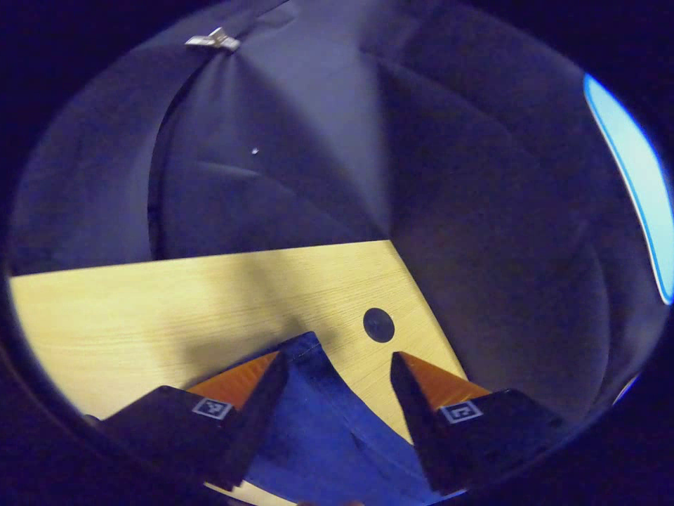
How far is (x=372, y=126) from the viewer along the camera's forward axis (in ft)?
1.006

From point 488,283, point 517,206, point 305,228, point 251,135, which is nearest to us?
point 517,206

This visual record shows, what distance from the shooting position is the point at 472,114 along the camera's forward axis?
7.09 inches

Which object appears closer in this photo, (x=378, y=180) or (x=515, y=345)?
(x=515, y=345)

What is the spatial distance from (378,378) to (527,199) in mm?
298

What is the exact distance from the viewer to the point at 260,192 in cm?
41.7

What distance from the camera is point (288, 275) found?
27.0 cm

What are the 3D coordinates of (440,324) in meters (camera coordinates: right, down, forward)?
(0.189, 0.148, 0.362)

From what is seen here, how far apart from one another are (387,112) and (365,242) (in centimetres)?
25.7

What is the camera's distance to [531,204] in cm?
16.8

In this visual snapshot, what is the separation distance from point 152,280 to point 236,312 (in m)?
0.103

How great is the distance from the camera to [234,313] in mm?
207

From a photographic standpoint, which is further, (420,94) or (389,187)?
(389,187)

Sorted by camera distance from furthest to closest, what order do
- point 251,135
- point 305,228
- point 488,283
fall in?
point 305,228
point 251,135
point 488,283

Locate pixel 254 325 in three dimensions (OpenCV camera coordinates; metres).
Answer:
(-0.086, 0.084, 0.211)

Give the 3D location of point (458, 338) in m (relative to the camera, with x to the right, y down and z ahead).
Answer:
(0.212, 0.169, 0.327)

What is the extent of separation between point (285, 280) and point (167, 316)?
0.480 feet

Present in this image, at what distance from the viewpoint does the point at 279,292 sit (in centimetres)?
25.1

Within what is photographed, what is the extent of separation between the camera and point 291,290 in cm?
26.0

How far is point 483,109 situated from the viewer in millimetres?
163

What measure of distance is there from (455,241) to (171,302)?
14.11 inches

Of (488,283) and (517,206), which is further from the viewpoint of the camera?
(488,283)

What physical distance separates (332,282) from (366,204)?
18.5 cm
